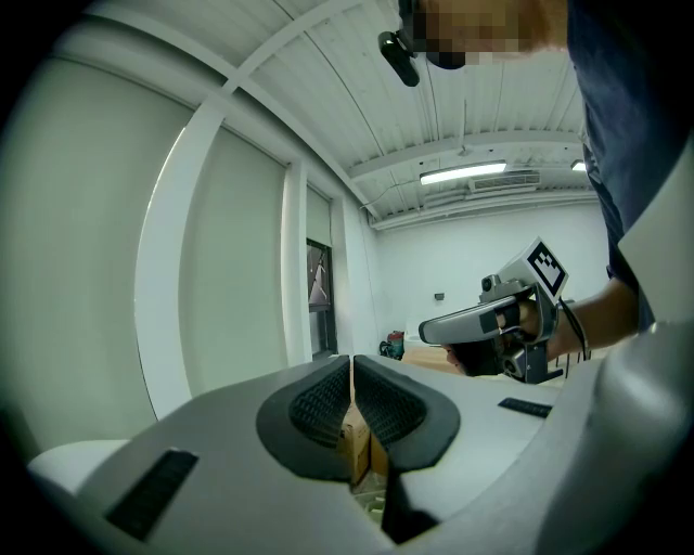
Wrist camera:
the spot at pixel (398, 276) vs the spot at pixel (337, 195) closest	The spot at pixel (337, 195).
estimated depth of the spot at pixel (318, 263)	7ft.
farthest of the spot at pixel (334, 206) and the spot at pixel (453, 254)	The spot at pixel (453, 254).
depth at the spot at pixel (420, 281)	10ft.
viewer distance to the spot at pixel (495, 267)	8ft.
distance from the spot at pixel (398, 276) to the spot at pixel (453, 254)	4ft.
